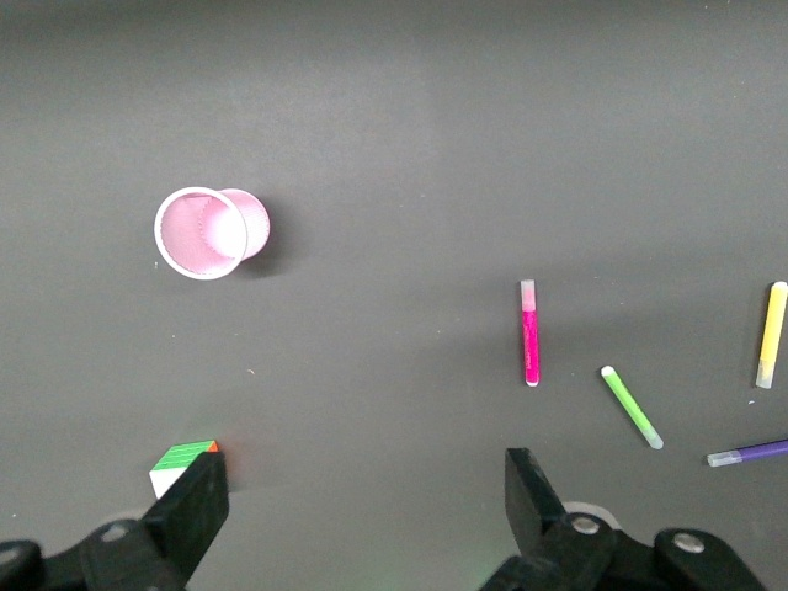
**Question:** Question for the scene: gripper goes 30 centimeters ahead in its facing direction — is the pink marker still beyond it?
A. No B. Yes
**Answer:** B

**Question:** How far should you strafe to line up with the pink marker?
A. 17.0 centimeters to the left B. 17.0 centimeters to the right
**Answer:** B

